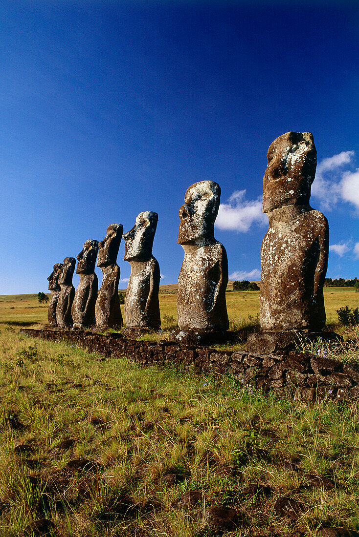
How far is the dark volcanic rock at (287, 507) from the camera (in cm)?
248.0
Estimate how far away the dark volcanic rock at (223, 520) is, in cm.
240.4
